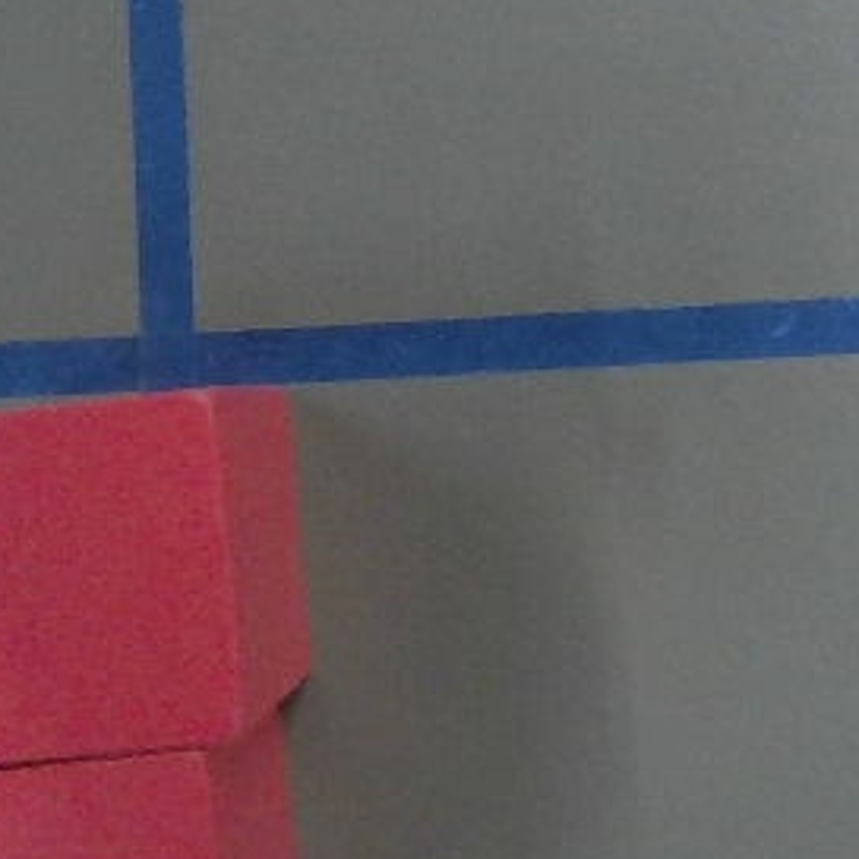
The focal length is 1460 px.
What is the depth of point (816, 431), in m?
0.254
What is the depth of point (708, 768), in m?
0.251
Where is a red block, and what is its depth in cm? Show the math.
Position in the image: (102, 601)
Edge pixels: (84, 406), (110, 752)
Apparent size = sqrt((110 - 84)^2 + (752 - 406)^2) = 347 px
True size: about 5.0 cm
Distance = focal length * true size / apparent size = 1460 * 5.0 / 347 = 21.0 cm
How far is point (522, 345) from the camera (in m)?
0.259
